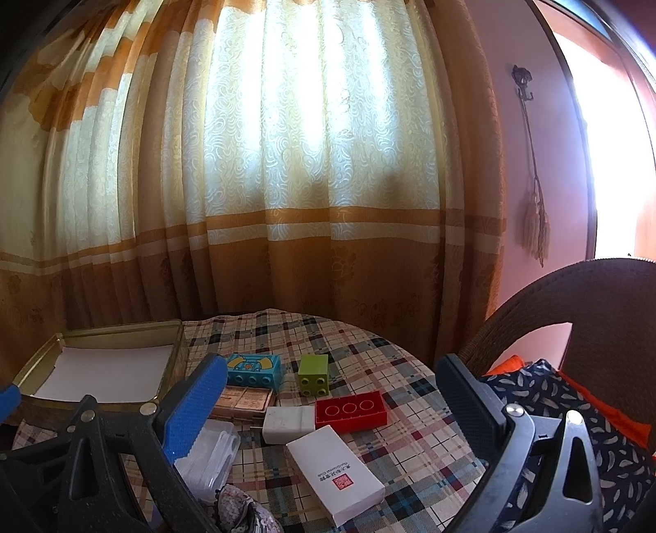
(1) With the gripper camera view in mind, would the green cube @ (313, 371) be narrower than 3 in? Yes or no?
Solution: yes
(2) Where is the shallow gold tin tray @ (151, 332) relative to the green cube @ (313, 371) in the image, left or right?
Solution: left
